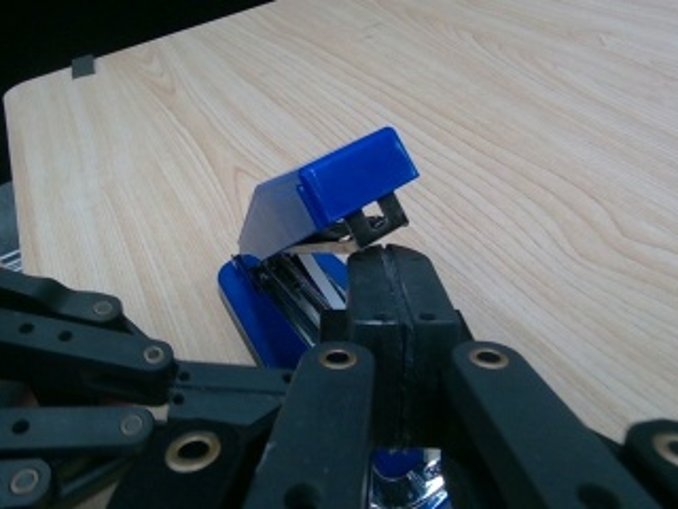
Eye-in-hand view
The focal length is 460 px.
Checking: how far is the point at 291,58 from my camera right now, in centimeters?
approx. 39.3 centimeters
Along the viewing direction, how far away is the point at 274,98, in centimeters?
approx. 34.6 centimeters
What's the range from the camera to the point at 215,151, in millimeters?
approx. 303 millimeters
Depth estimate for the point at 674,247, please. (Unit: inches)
approx. 7.8 inches
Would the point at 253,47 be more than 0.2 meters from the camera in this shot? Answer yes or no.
yes
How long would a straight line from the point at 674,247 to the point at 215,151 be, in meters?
approx. 0.259 meters
